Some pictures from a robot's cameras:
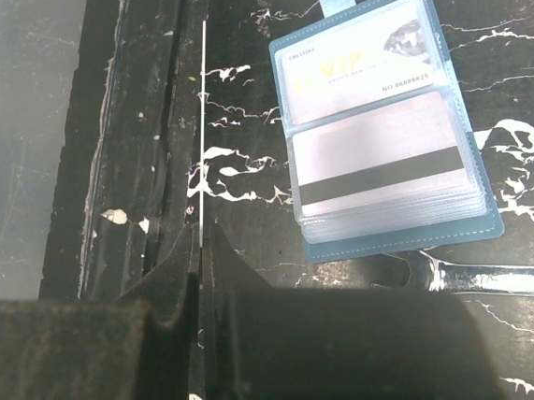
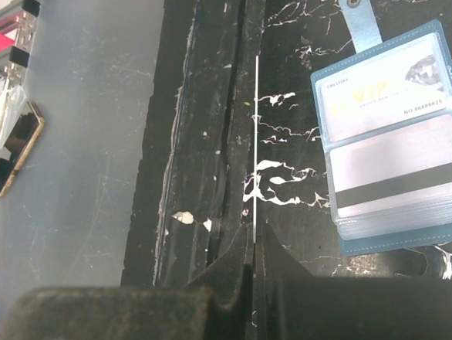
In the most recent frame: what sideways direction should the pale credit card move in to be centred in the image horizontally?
left
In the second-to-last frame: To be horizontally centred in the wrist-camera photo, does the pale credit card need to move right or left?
left
